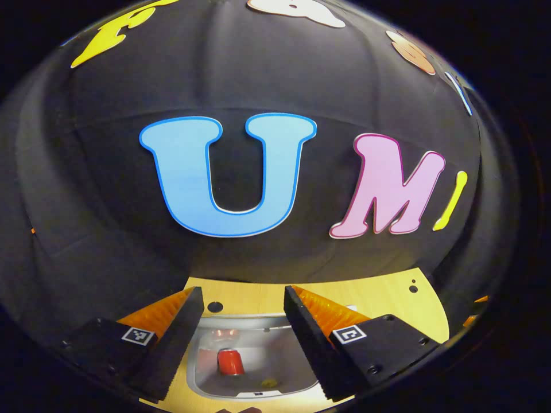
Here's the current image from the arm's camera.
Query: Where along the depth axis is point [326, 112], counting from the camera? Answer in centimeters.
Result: Point [326, 112] sits about 28.6 centimeters away.
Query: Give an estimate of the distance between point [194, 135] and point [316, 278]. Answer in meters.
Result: About 0.633 meters, straight-line.
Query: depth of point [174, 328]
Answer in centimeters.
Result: Looks like 7.1 centimeters.
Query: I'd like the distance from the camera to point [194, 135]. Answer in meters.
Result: The depth is 0.275 meters.
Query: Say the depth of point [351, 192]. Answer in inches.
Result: 15.6 inches from the camera.
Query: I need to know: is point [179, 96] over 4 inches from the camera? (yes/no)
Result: Yes.
